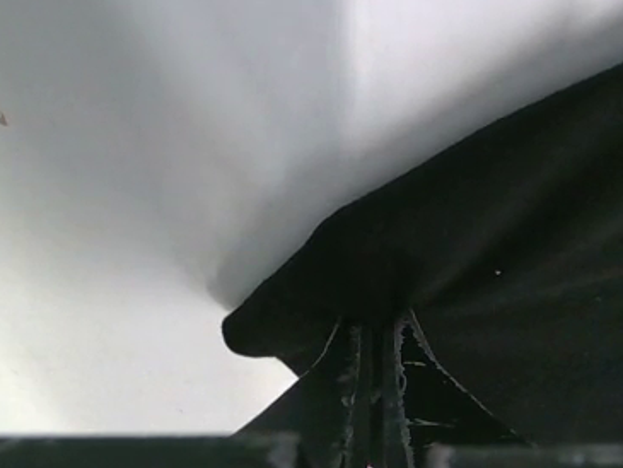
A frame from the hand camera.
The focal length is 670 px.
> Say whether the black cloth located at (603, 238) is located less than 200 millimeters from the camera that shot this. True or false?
true
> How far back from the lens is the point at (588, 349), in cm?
15.1 centimeters
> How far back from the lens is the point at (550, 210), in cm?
12.0 centimeters
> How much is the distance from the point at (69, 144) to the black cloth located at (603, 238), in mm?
101 millimeters
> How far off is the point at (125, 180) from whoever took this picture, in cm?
13.3 centimeters
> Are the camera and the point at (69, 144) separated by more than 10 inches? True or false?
false
